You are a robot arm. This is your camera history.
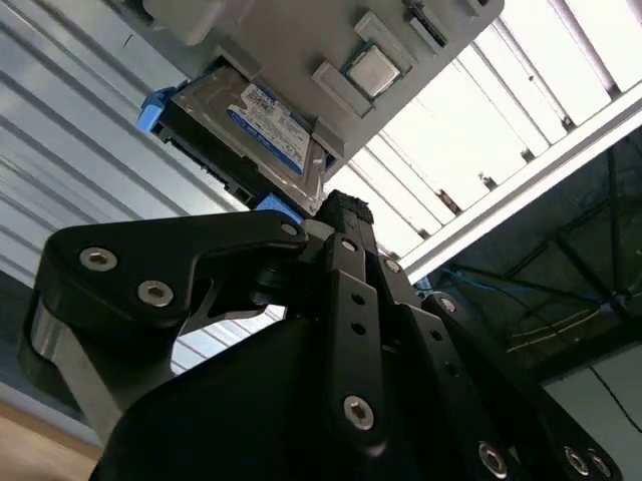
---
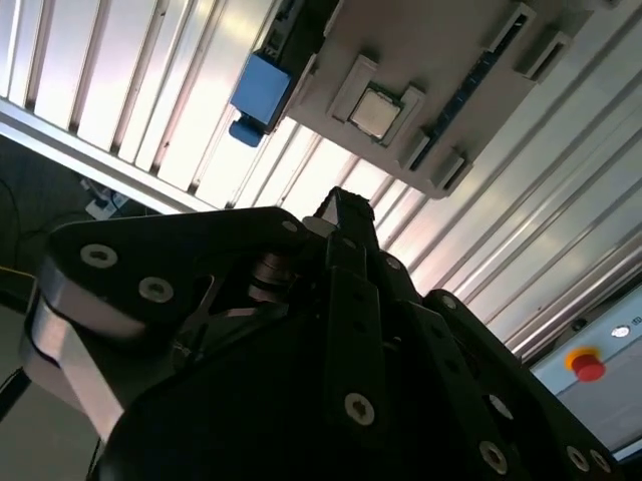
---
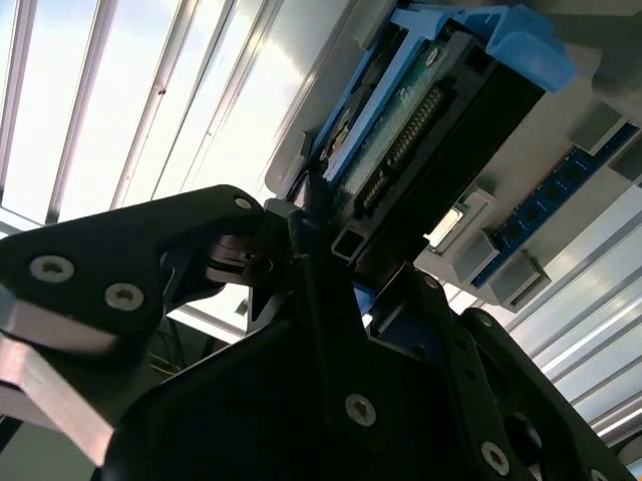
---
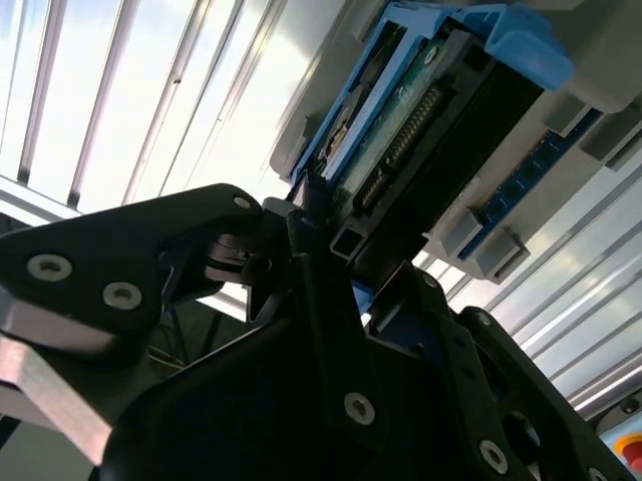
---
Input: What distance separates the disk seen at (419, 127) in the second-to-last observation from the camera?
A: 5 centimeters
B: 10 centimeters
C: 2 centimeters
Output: B
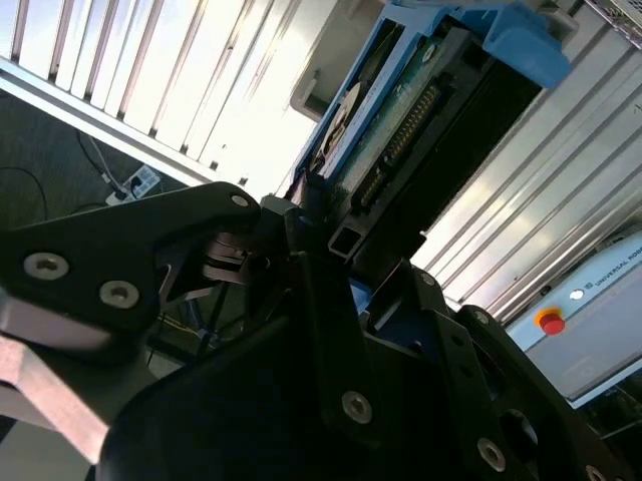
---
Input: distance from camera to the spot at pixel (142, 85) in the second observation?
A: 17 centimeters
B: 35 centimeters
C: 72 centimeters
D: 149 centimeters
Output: B
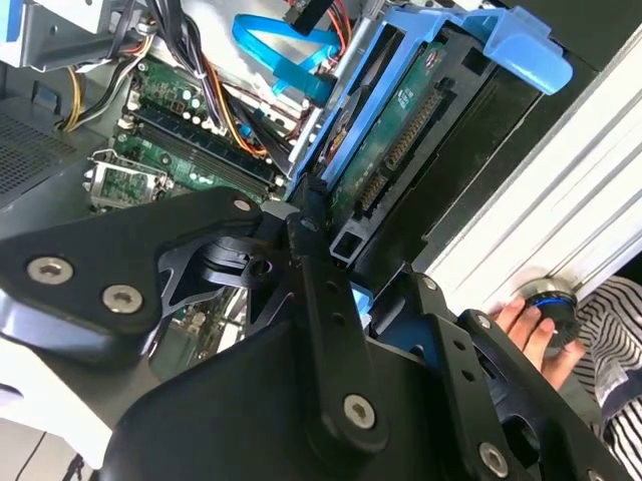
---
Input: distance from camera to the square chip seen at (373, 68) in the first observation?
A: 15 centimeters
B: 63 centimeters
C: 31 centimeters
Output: C
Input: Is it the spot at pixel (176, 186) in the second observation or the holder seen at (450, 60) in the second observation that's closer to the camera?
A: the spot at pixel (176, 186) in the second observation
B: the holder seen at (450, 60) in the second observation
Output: B
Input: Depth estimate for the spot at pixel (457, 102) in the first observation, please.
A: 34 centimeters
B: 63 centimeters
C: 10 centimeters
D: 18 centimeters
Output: A
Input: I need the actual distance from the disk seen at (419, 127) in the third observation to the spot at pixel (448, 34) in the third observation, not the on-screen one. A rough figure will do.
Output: 3 centimeters.
